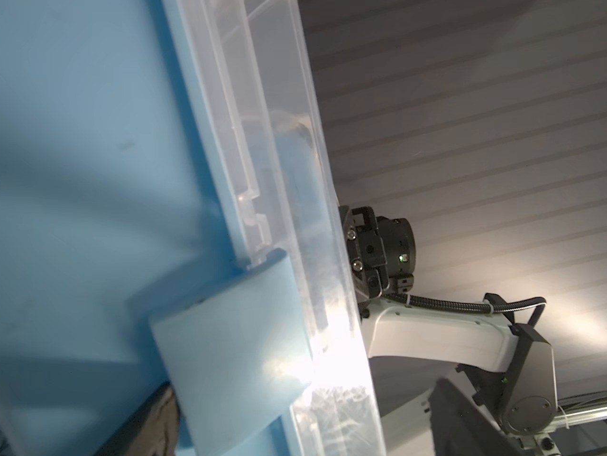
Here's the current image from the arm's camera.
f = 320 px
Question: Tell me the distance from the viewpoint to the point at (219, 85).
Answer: 97 mm.

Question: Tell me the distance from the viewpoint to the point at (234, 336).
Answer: 99 mm.

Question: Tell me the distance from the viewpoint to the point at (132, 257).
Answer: 89 mm.

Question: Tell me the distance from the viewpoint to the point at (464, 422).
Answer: 77 mm.

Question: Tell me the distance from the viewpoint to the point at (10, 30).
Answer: 70 mm.

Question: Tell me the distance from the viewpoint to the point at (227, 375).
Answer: 99 mm.

